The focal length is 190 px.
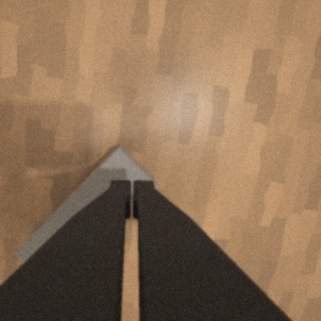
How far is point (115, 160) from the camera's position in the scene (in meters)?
0.126

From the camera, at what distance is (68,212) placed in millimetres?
129

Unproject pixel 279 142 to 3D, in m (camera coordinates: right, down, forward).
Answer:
(0.093, -0.016, 0.165)

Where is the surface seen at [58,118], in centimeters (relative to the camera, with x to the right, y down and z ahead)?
(-7.9, -3.2, 13.3)

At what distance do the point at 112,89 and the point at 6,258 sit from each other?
0.551 feet

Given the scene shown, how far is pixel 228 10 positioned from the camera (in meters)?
0.137

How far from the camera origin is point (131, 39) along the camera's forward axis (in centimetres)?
13.0

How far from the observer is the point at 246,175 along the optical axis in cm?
16.7

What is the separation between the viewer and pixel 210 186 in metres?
0.164

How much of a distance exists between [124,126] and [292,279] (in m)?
0.200

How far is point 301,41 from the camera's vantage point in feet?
0.493

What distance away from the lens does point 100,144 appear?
14.3cm

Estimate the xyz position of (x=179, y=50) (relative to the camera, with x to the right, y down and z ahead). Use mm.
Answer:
(13, -83, 137)

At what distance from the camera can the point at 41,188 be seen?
0.142 metres
